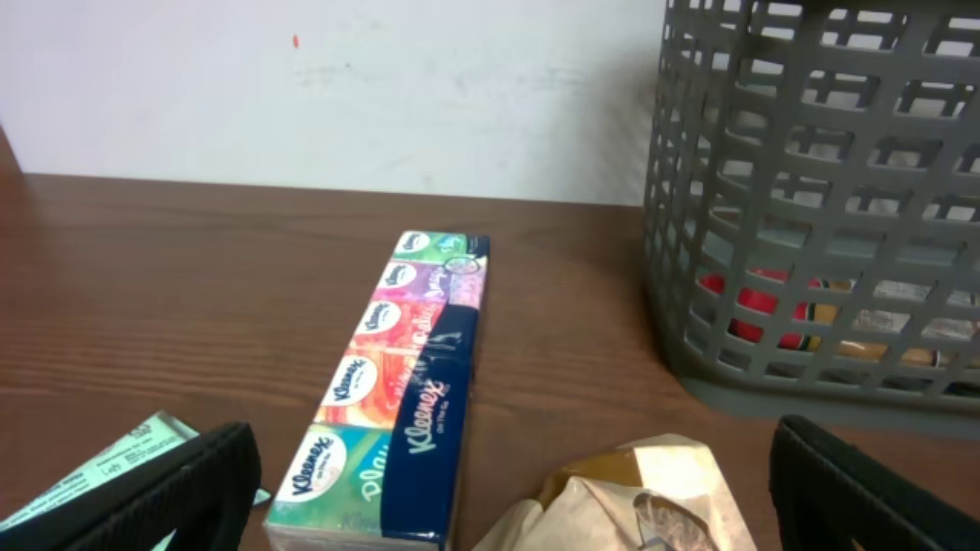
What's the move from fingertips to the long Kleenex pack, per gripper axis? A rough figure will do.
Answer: The displacement from the fingertips to the long Kleenex pack in the end-effector frame is 5 centimetres left, 10 centimetres down and 7 centimetres forward.
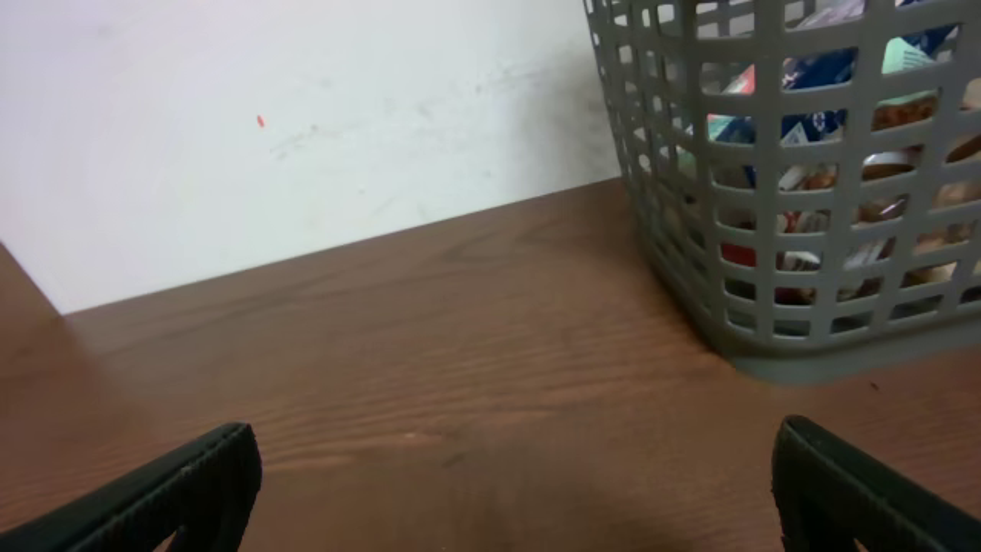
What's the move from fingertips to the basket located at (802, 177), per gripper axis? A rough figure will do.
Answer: The displacement from the fingertips to the basket in the end-effector frame is 14 centimetres right, 2 centimetres up and 15 centimetres forward.
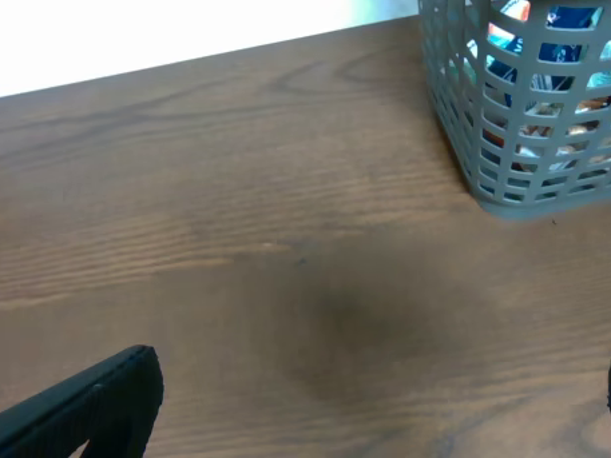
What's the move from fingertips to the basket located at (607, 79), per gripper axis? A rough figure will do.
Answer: The displacement from the fingertips to the basket in the end-effector frame is 15 centimetres right, 3 centimetres up and 21 centimetres forward.
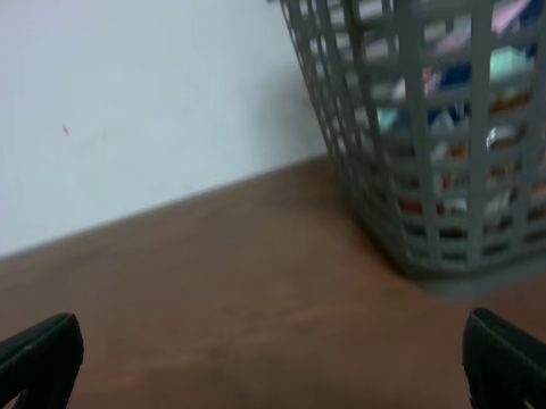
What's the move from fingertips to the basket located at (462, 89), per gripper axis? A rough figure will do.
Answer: The displacement from the fingertips to the basket in the end-effector frame is 11 centimetres right, 4 centimetres up and 14 centimetres forward.
